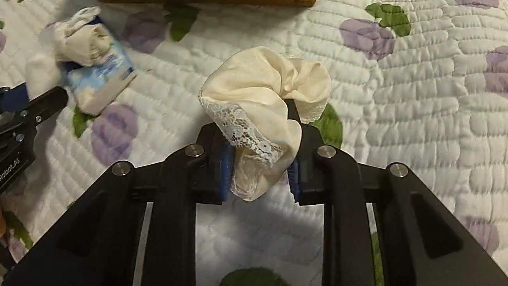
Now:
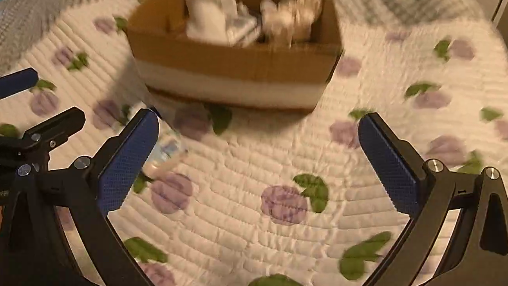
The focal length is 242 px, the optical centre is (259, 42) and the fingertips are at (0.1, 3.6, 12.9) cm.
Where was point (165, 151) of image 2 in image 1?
[102, 72]
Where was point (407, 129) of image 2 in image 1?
[450, 34]
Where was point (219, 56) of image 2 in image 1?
out of view
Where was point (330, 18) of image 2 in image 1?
out of view
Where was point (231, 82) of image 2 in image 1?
out of view
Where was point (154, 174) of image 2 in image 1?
[90, 107]
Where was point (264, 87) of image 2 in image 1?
out of view
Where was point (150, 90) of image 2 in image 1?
out of view
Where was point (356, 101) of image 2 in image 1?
out of view
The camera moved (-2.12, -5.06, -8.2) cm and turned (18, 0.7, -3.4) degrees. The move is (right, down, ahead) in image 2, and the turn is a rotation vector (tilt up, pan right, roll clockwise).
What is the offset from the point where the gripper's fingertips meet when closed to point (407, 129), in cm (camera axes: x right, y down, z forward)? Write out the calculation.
Match in image 1: (450, 34)
Lens distortion: too large to triangulate
Depth by eye: about 21.5 cm
Right of the camera: about 16.0 cm
Down from the camera: about 9.4 cm
From the fingertips = (right, down, depth) - fingertips = (16.0, 9.4, 21.5) - (0.1, 3.6, 12.9) = (15.9, 5.8, 8.6) cm
Between the fingers? no
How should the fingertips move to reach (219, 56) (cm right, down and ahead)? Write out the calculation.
Match in image 1: out of view, so can't triangulate
Depth by eye: about 21.5 cm
Right of the camera = (x - centre x) * depth / focal length = (219 - 259) * 21.5 / 242 = -3.6 cm
Down from the camera = (y - centre y) * depth / focal length = (56 - 42) * 21.5 / 242 = 1.2 cm
From the fingertips = (right, down, depth) - fingertips = (-3.6, 1.2, 21.5) - (0.1, 3.6, 12.9) = (-3.7, -2.4, 8.6) cm
Between the fingers? no
